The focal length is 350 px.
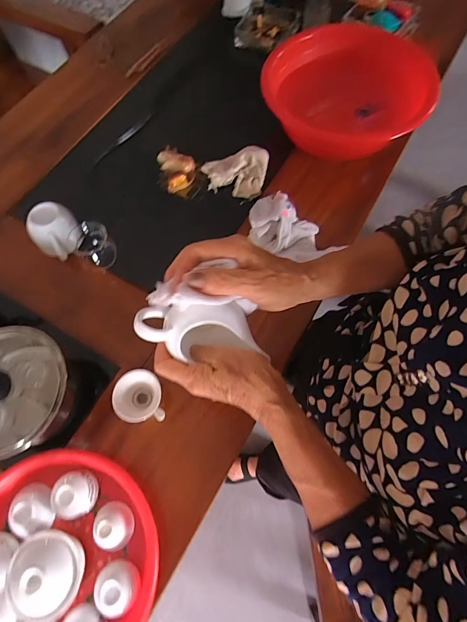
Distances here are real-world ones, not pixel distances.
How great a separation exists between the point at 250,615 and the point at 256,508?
312 millimetres

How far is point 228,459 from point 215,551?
28.74 inches

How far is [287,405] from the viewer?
0.963ft

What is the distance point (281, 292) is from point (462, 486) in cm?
18.8

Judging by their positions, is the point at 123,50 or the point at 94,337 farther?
the point at 123,50

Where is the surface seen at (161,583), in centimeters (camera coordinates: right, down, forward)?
(-8.9, 33.7, 42.9)

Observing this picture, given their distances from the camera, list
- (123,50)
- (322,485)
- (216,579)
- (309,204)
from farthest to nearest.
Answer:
(216,579), (123,50), (309,204), (322,485)

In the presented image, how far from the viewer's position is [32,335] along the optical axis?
47.4 centimetres

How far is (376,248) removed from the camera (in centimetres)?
34.6

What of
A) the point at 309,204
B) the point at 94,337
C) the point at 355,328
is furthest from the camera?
the point at 309,204

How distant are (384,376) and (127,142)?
691 mm

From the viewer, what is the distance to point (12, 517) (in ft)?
1.47

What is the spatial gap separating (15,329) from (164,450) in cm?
26.4

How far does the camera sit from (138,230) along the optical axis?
26.10 inches

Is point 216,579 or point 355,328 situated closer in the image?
point 355,328

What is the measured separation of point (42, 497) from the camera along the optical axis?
46.4 cm

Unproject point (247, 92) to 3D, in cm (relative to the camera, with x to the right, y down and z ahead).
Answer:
(3.2, -48.9, 77.7)

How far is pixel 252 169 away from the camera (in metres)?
0.65

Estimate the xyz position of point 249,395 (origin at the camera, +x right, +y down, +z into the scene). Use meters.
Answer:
(0.014, 0.072, 0.295)

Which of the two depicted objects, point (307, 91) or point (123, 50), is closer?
point (307, 91)

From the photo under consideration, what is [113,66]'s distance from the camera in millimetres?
794

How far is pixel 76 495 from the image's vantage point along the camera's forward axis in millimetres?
440

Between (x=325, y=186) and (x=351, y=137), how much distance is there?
0.373ft
